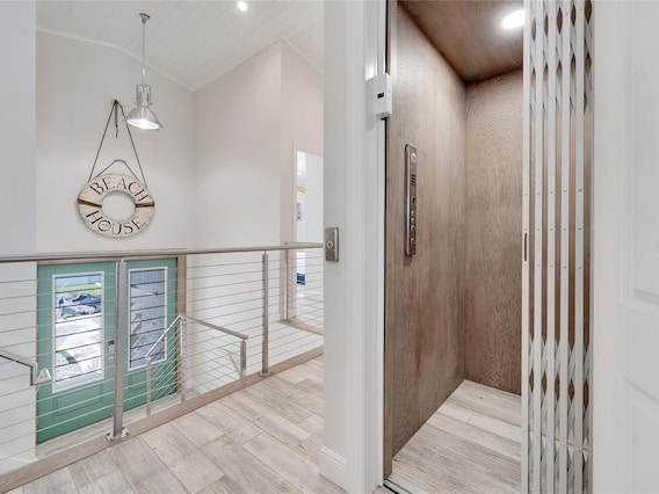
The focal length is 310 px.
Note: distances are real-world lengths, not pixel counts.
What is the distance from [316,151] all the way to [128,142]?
248 cm

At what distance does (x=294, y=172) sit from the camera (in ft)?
11.5

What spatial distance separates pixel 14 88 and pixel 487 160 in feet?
10.1

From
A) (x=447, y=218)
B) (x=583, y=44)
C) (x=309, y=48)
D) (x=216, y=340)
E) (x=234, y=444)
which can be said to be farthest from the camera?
(x=216, y=340)

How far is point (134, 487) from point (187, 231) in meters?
3.85

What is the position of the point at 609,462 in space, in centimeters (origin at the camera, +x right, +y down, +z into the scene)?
(56, 43, 62)

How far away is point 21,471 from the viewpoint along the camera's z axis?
1231 mm

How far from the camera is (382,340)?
3.95ft

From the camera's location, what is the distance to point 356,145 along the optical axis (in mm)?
1139

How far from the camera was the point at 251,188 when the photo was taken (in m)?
3.73

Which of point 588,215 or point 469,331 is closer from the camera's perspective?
point 588,215

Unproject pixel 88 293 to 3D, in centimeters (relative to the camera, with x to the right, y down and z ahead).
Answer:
(-298, 58, 380)

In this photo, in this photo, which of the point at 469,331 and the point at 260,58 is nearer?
the point at 469,331

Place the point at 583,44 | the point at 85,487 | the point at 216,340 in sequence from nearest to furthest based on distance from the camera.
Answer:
1. the point at 583,44
2. the point at 85,487
3. the point at 216,340

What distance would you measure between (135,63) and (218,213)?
2231 millimetres

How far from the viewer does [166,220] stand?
4364mm

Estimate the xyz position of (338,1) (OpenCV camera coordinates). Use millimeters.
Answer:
(33, -942, 1191)

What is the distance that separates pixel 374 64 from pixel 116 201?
13.1 ft

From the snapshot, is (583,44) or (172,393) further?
(172,393)

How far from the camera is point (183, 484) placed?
123 cm

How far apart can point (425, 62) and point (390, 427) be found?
67.3 inches

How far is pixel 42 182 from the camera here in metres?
3.42

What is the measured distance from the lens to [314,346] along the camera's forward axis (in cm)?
336
